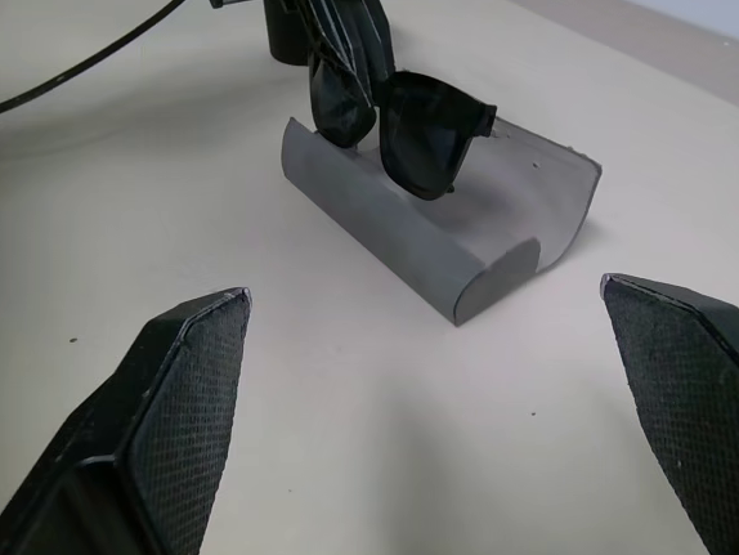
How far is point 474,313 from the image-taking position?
232 mm

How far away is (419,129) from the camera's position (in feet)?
0.756

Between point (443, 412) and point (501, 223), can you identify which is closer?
point (443, 412)

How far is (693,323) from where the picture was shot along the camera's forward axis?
0.238 feet

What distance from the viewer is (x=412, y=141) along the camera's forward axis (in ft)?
0.771

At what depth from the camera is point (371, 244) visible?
0.848 ft

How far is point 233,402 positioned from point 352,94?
19.9cm

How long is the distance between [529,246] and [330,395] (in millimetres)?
111

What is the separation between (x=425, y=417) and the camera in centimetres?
19.1

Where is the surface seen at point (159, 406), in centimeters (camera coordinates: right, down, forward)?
(-2.6, 1.6, 6.3)

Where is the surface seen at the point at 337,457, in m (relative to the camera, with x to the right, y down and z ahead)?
(-0.011, 0.063, 0.177)

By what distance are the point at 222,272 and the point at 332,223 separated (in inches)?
2.65

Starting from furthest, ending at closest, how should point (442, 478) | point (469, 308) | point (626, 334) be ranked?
point (469, 308), point (442, 478), point (626, 334)

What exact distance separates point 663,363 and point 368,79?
8.18 inches

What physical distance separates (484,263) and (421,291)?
36 mm

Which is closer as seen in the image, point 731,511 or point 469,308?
point 731,511

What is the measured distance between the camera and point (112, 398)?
0.062m

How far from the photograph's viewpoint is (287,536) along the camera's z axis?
157mm

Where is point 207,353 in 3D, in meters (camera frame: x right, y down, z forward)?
(-0.025, 0.012, 0.079)

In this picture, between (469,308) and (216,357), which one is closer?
(216,357)

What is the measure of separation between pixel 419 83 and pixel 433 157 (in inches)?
1.31

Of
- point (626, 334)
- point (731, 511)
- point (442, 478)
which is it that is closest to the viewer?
point (731, 511)

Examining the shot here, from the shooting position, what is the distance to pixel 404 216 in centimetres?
24.0
